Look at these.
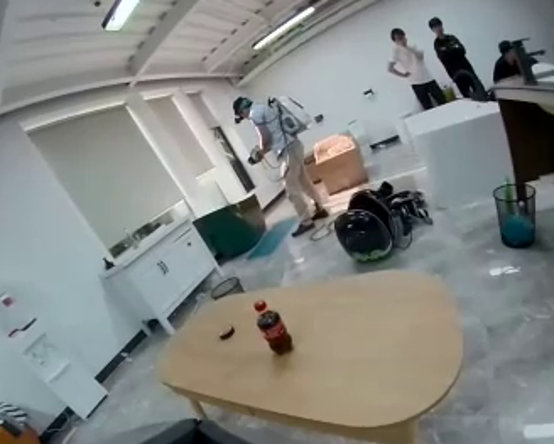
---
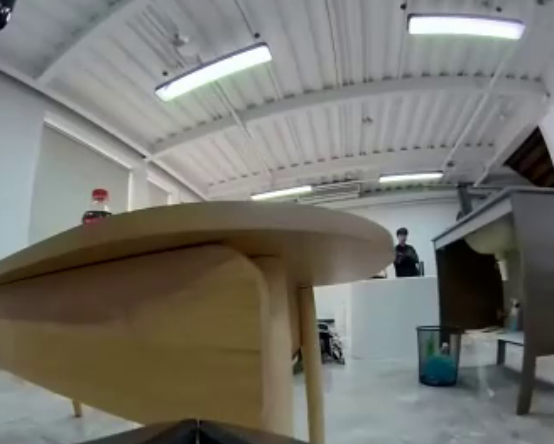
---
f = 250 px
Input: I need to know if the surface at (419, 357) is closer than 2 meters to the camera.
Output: Yes.
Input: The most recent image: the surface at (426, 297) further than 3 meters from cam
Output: No.
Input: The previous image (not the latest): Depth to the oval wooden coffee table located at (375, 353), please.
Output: 0.51 meters.
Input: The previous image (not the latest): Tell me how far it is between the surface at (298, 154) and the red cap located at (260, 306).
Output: 2.38 meters.
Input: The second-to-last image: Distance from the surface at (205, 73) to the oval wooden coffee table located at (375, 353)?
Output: 5.22 meters.
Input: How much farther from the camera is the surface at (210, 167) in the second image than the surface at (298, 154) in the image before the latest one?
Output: 1.96 meters.
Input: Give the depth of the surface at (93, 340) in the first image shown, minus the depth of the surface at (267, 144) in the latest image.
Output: -2.62 meters.
